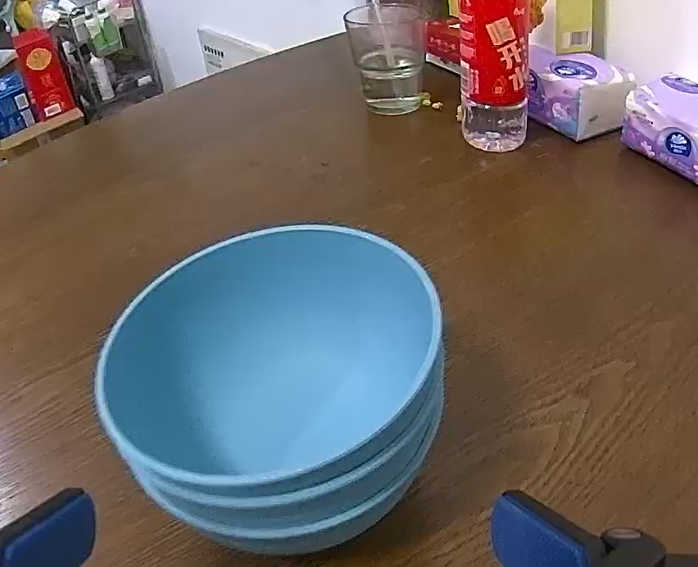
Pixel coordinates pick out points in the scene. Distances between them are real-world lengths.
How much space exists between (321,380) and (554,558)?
0.708 ft

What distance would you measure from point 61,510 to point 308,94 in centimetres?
64.7

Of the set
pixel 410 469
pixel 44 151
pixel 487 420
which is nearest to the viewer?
pixel 410 469

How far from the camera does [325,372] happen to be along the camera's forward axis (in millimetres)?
308

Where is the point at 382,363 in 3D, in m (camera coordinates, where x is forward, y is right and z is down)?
(0.291, 0.016, 0.038)

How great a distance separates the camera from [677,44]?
0.522 meters

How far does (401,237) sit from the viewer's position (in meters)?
0.464

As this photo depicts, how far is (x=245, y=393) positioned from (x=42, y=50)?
1.813 m

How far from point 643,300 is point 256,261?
10.51 inches

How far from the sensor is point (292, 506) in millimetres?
201

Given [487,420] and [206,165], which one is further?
[206,165]

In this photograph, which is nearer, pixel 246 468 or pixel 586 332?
pixel 246 468

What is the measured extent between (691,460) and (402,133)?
0.409 metres

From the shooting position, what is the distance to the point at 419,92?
0.621 metres

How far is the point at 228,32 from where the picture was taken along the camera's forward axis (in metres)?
1.426

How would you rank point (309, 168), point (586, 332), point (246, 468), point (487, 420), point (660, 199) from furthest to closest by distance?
point (309, 168) > point (660, 199) > point (586, 332) > point (487, 420) > point (246, 468)

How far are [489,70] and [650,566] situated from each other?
1.593 ft

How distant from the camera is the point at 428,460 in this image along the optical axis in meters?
0.312

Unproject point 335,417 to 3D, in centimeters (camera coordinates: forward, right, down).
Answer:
(29.5, -0.6, 6.6)

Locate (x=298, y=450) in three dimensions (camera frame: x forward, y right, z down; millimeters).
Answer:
(286, -24, 80)

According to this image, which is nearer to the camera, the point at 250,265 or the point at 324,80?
the point at 250,265

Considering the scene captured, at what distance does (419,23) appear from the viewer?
0.564m

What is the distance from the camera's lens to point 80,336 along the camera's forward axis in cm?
41.3
